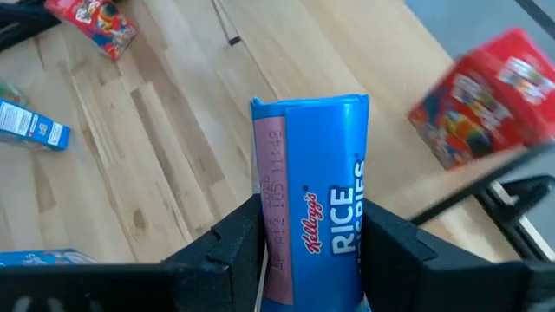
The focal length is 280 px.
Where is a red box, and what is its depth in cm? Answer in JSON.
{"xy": [486, 100], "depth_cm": 19.7}
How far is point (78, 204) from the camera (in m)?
0.463
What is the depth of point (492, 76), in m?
0.184
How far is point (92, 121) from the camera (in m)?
0.501
